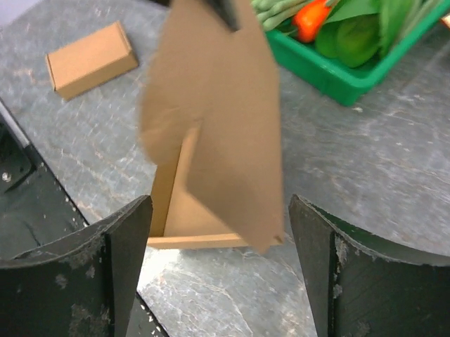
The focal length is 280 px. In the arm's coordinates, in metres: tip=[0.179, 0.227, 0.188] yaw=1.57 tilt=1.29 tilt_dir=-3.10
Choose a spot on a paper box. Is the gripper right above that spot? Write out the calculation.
Paper box: pixel (240, 173)
Going straight down, the gripper lands at: (239, 236)
Error right in the image ≈ 0.010 m
Error up in the image ≈ 0.029 m
Image right, in the arm's axes = (cos(yaw), sin(yaw)) = (cos(1.57), sin(1.57)) = (0.001, 1.000)
Image up, in the arm's axes = (-sin(yaw), cos(yaw)) = (-1.000, 0.001)
Move = error right × image right + error up × image up = 0.010 × (0.001, 1.000) + 0.029 × (-1.000, 0.001) = (-0.029, 0.010) m
New position = tip + move = (0.179, 0.227) + (-0.029, 0.010) = (0.150, 0.237) m
Distance to move = √((-0.029)² + 0.010²) = 0.031 m
Lined up (within 0.02 m)? 0.031 ≥ 0.02, so no
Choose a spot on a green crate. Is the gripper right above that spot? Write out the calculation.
Green crate: pixel (342, 83)
Going straight down, the gripper lands at: (239, 236)
Error right in the image ≈ 0.123 m
Error up in the image ≈ 0.166 m
Image right, in the arm's axes = (cos(yaw), sin(yaw)) = (cos(1.57), sin(1.57)) = (0.001, 1.000)
Image up, in the arm's axes = (-sin(yaw), cos(yaw)) = (-1.000, 0.001)
Move = error right × image right + error up × image up = 0.123 × (0.001, 1.000) + 0.166 × (-1.000, 0.001) = (-0.166, 0.123) m
New position = tip + move = (0.179, 0.227) + (-0.166, 0.123) = (0.013, 0.350) m
Distance to move = √((-0.166)² + 0.123²) = 0.207 m
Lined up (within 0.02 m)? 0.207 ≥ 0.02, so no
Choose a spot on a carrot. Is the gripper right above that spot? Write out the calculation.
Carrot: pixel (310, 17)
Going straight down, the gripper lands at: (239, 236)
Error right in the image ≈ 0.105 m
Error up in the image ≈ 0.287 m
Image right, in the arm's axes = (cos(yaw), sin(yaw)) = (cos(1.57), sin(1.57)) = (0.001, 1.000)
Image up, in the arm's axes = (-sin(yaw), cos(yaw)) = (-1.000, 0.001)
Move = error right × image right + error up × image up = 0.105 × (0.001, 1.000) + 0.287 × (-1.000, 0.001) = (-0.287, 0.105) m
New position = tip + move = (0.179, 0.227) + (-0.287, 0.105) = (-0.108, 0.332) m
Distance to move = √((-0.287)² + 0.105²) = 0.306 m
Lined up (within 0.02 m)? 0.306 ≥ 0.02, so no
